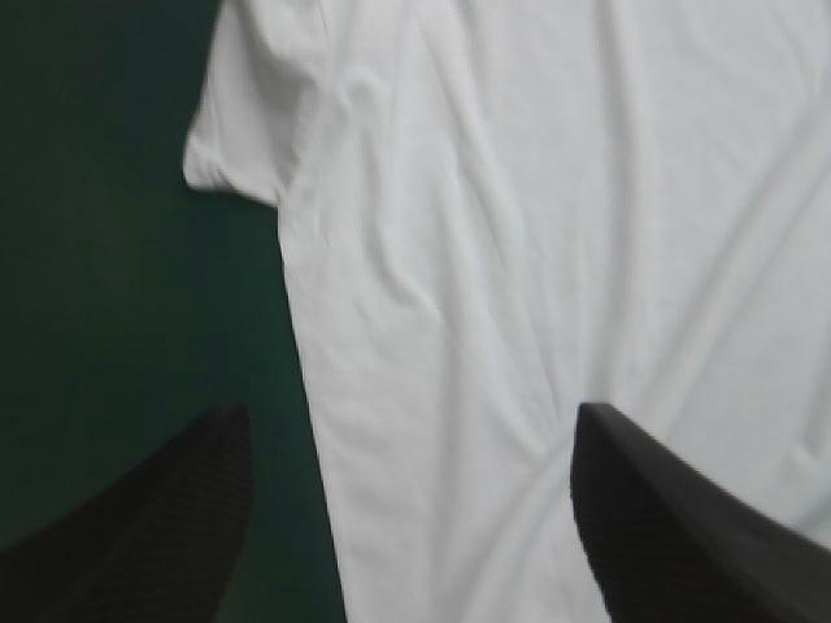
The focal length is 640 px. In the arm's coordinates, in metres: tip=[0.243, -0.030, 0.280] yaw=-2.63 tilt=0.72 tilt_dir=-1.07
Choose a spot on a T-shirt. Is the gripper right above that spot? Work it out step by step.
T-shirt: pixel (549, 207)
Where the gripper would land: (415, 491)
Gap right in the picture ≈ 0.082 m
Gap up in the picture ≈ 0.155 m
Picture right, in the arm's axes = (cos(yaw), sin(yaw)) = (cos(-2.63), sin(-2.63)) = (-0.872, -0.490)
Picture up, in the arm's axes = (-sin(yaw), cos(yaw)) = (0.490, -0.872)
Move = gap right × picture right + gap up × picture up = 0.082 × (-0.872, -0.490) + 0.155 × (0.490, -0.872) = (0.004, -0.175) m
Target = tip + move = (0.243, -0.030) + (0.004, -0.175) = (0.247, -0.205) m
Length of the move = √(0.004² + (-0.175)²) = 0.175 m
Lined up (within 0.02 m)? 0.175 ≥ 0.02, so no
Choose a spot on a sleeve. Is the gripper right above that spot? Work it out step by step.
Sleeve: pixel (249, 133)
Where the gripper would land: (415, 491)
Gap right in the picture ≈ -0.093 m
Gap up in the picture ≈ 0.205 m
Picture right, in the arm's axes = (cos(yaw), sin(yaw)) = (cos(-2.63), sin(-2.63)) = (-0.872, -0.490)
Picture up, in the arm's axes = (-sin(yaw), cos(yaw)) = (0.490, -0.872)
Move = gap right × picture right + gap up × picture up = -0.093 × (-0.872, -0.490) + 0.205 × (0.490, -0.872) = (0.182, -0.133) m
Target = tip + move = (0.243, -0.030) + (0.182, -0.133) = (0.425, -0.163) m
Length of the move = √(0.182² + (-0.133)²) = 0.225 m
Lined up (within 0.02 m)? 0.225 ≥ 0.02, so no
